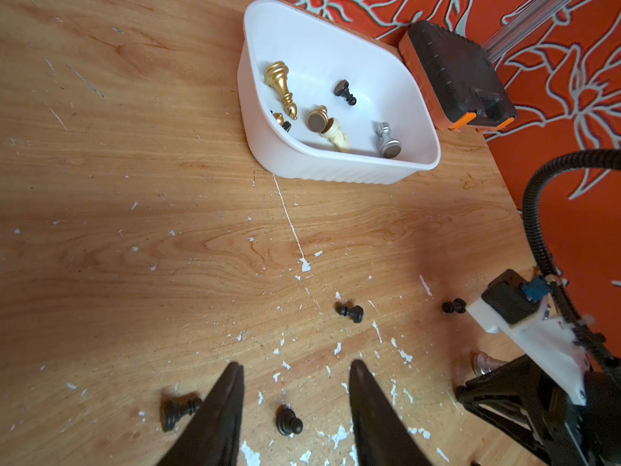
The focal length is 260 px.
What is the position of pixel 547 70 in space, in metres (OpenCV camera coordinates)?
(0.502, -0.325, 0.576)

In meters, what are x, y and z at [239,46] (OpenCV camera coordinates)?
(-0.084, -0.205, 0.295)

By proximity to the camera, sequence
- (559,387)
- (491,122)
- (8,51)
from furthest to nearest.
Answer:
(491,122) > (559,387) > (8,51)

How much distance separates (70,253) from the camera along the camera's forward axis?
6.31 inches

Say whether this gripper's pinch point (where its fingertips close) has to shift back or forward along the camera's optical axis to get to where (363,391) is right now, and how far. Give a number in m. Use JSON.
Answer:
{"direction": "back", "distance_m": 0.017}

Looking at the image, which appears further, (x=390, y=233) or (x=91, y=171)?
(x=390, y=233)

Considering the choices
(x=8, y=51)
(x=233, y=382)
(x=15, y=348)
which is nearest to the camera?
(x=233, y=382)

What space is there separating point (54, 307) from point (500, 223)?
2.048 ft

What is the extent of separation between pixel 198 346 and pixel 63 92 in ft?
0.680

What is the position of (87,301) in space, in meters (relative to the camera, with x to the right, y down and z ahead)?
(-0.142, 0.041, 0.159)

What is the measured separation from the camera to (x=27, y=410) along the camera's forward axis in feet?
0.435

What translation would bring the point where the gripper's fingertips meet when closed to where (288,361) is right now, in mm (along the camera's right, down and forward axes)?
(-13, 51, 120)

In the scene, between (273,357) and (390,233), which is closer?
(273,357)

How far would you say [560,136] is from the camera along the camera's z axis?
57.3cm

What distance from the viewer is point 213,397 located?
7.5 centimetres

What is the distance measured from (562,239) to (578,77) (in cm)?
30.4

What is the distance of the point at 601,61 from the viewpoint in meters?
0.520

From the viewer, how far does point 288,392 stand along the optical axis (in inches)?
8.24

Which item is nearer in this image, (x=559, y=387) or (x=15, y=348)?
(x=15, y=348)

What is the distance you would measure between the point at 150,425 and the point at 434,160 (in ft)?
1.144

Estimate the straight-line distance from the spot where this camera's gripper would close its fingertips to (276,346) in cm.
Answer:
12.7

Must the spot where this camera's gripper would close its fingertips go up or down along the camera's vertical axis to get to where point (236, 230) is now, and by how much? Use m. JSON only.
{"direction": "up", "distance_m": 0.050}

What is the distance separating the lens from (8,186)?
0.153 m

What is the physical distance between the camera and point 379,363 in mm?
265

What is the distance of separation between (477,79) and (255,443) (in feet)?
2.148

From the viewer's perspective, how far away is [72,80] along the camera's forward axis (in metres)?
0.190

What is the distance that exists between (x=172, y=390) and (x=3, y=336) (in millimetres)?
96
